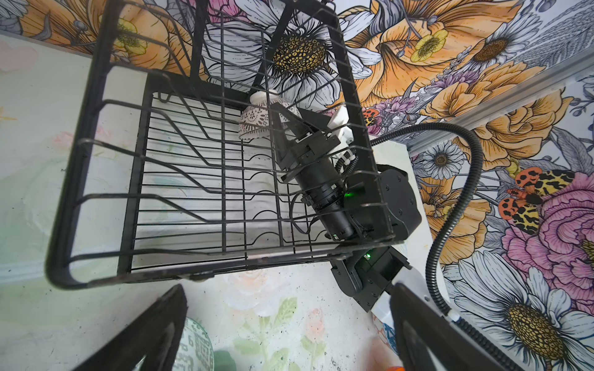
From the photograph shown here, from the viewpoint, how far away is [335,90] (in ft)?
1.601

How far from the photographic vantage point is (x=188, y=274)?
11.0cm

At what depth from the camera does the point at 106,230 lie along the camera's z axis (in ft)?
0.924

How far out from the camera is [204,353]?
0.836ft

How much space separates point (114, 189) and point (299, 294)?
0.336 m

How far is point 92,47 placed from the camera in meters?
0.350

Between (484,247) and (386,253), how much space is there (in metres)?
0.525

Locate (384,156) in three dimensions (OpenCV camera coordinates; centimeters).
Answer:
(29.5, -6.4, 64.7)

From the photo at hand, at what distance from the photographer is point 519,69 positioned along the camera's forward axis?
1.584 feet

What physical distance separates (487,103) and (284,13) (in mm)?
642

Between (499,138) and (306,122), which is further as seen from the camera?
(499,138)

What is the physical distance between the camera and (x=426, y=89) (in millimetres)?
513

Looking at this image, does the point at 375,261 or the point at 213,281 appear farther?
the point at 213,281

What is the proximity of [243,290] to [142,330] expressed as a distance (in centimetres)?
30.0

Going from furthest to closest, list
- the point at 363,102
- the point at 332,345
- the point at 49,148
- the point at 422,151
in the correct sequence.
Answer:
the point at 422,151 → the point at 363,102 → the point at 332,345 → the point at 49,148

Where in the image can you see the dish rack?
(96,128)

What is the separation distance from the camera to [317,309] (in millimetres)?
386

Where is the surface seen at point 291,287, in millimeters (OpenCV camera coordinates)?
(4, 184, 377)
